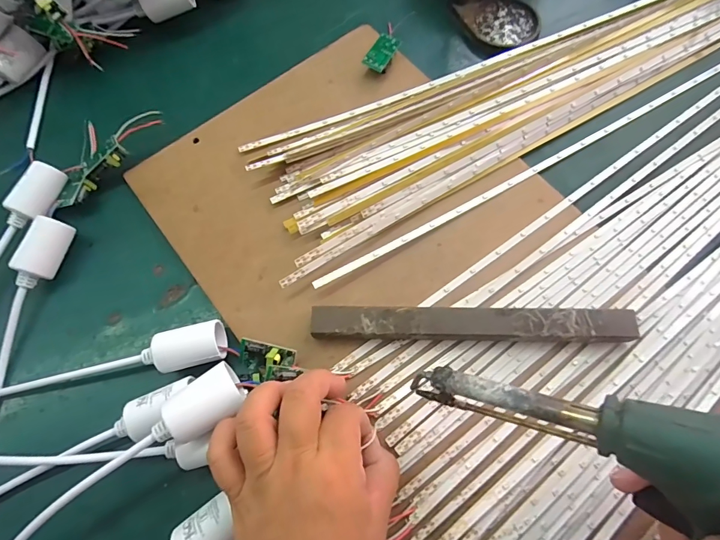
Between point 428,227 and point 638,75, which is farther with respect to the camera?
point 638,75

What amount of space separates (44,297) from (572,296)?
0.393 meters

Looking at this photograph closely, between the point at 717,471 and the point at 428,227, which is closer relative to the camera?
the point at 717,471

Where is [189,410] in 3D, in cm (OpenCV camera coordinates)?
(-9.8, 8.1, 23.5)

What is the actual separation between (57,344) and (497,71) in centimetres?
41.2

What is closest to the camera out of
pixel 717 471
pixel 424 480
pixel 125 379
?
pixel 717 471

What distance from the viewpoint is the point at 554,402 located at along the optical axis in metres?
0.199

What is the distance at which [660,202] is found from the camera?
1.051 feet

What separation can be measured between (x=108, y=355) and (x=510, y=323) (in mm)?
286

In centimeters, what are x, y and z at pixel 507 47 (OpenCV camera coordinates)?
(13.4, -20.1, 36.8)

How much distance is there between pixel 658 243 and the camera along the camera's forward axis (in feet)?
1.008

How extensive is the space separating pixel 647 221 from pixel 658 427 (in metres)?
0.197

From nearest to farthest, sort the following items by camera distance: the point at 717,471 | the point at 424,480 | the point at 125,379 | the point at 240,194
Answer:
1. the point at 717,471
2. the point at 424,480
3. the point at 125,379
4. the point at 240,194

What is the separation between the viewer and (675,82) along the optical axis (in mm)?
356

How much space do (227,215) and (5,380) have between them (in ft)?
0.636

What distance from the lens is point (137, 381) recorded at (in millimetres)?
291

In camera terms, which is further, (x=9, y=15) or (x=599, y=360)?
(x=9, y=15)

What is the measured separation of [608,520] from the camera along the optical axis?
25.2 centimetres

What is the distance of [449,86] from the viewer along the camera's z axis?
13.84 inches

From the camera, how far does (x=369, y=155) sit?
33.2cm

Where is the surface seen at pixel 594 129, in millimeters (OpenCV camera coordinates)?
(197, -118, 344)

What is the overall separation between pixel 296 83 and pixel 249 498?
323mm

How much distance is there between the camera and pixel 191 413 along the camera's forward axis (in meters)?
0.234
